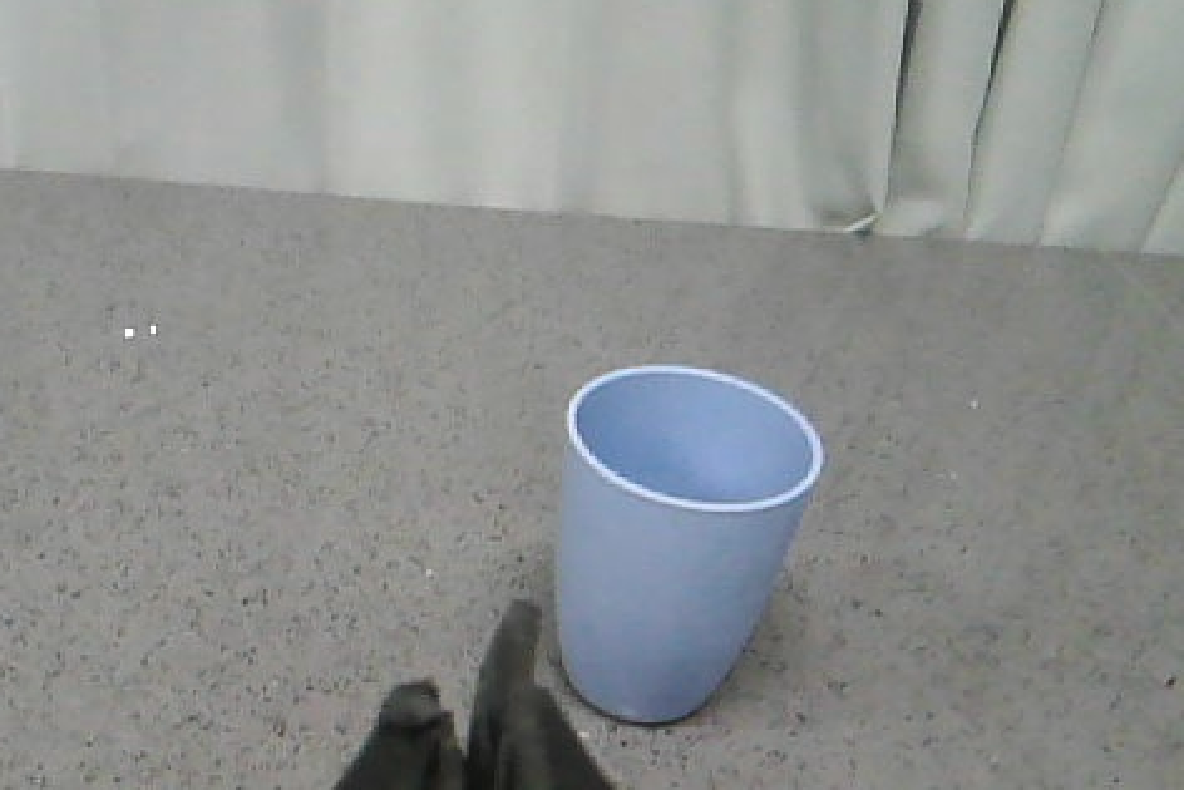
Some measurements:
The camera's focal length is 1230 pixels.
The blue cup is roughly 69mm across.
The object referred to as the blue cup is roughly 117mm long.
